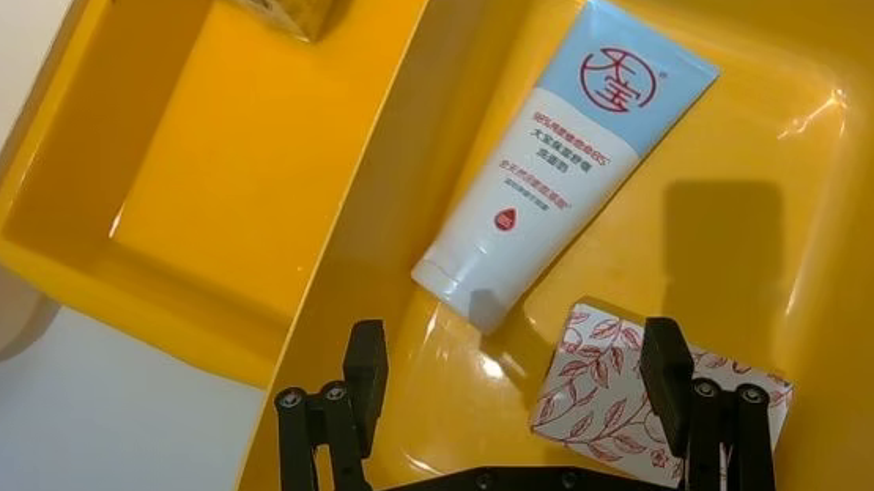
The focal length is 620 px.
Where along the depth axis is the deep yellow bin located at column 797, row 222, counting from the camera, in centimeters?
30.3 cm
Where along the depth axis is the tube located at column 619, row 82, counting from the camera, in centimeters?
30.5 cm
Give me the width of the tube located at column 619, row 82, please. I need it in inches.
2.3 in
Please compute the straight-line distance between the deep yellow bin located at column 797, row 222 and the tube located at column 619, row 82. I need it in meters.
0.112 m
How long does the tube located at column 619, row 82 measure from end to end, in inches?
6.8 in
